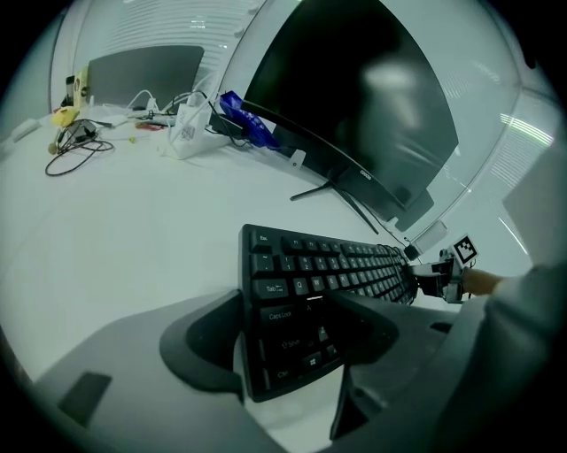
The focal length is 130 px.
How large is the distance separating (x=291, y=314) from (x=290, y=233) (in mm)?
73

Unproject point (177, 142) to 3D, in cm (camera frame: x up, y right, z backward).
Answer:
(14.2, -17.8, -16.8)

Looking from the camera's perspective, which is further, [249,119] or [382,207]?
[382,207]

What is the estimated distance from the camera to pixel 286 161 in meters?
0.405

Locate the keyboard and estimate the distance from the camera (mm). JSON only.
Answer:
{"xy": [332, 270], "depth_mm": 129}

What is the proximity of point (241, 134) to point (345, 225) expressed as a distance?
324mm

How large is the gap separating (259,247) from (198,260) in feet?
0.198

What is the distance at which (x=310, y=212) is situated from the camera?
26.1 centimetres

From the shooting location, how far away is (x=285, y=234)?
12.8cm

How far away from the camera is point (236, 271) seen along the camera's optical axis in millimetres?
124

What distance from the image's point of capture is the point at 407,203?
14.88 inches

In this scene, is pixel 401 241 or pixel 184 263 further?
pixel 401 241

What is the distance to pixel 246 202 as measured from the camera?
19.5 centimetres

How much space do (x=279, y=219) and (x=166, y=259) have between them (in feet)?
0.499

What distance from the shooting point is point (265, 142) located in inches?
12.17

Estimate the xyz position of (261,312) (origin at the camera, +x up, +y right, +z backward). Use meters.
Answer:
(-0.066, -0.017, -0.090)

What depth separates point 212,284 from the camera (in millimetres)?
105

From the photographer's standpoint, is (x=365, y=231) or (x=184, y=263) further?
(x=365, y=231)
